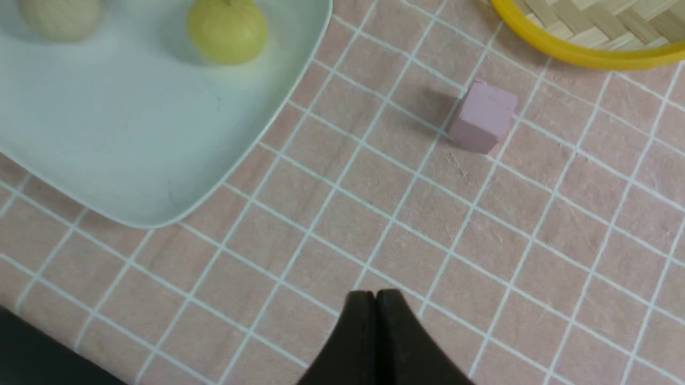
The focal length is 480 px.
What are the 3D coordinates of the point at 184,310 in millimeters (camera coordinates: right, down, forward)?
(-116, 75, 337)

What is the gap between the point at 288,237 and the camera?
1.151ft

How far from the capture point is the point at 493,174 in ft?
1.206

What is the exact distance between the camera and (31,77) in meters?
0.365

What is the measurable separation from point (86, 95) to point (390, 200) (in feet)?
0.783

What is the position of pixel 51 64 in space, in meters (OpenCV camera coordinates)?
(-0.227, -0.103, 0.367)

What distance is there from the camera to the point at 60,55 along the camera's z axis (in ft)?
1.208

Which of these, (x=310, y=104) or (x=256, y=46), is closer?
(x=256, y=46)

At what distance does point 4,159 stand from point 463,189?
13.33 inches

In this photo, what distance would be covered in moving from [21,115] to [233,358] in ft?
0.782

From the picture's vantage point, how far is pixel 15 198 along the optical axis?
1.145ft

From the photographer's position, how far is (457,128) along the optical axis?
35.3 cm

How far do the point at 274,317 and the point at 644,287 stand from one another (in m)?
0.266

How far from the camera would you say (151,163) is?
352 millimetres

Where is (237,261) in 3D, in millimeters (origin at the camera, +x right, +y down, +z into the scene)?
(-82, 43, 346)

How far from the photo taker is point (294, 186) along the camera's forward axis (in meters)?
0.359

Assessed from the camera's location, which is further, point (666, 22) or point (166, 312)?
point (666, 22)

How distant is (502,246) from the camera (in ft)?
1.166

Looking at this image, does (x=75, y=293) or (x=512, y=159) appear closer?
(x=75, y=293)

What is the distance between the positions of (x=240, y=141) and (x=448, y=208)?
0.525 ft
